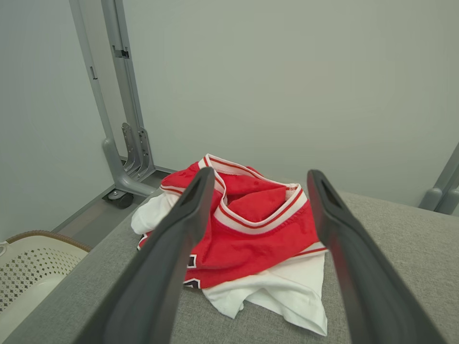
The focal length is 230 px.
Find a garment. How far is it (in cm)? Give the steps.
Pixel: (254, 234)
Endpoints: (217, 310), (262, 175)
Apparent size = sqrt((262 - 217)**2 + (310 - 175)**2) = 142 px
Real size ~ 14.7 cm
Distance from the camera = focal length * real size / apparent size = 230 * 14.7 / 142 = 23.8 cm
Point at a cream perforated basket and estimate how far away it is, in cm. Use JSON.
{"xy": [0, 277], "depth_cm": 41.9}
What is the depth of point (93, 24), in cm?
52.6
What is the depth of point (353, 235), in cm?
7.5
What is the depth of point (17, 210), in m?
0.457
